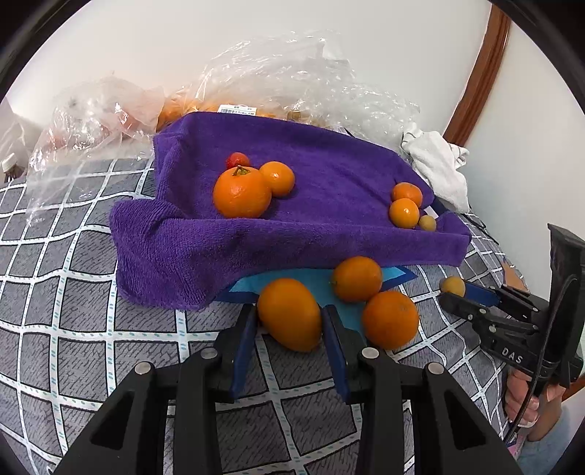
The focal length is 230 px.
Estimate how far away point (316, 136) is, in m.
0.280
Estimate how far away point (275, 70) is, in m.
0.288
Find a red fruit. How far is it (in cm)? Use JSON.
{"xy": [236, 159], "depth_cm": 18.7}
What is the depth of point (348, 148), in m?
0.301
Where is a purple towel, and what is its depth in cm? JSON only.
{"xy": [179, 253], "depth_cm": 9.9}
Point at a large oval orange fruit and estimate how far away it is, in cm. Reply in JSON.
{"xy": [242, 193], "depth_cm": 14.1}
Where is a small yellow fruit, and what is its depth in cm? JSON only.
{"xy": [453, 284], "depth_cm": 17.6}
